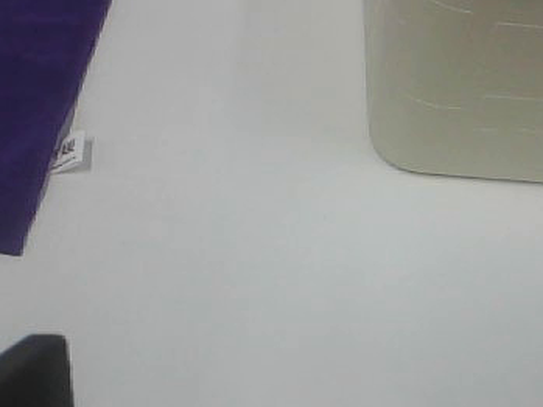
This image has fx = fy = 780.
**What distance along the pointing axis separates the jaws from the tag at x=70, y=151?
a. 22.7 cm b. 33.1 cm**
b

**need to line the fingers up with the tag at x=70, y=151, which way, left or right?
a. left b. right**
a

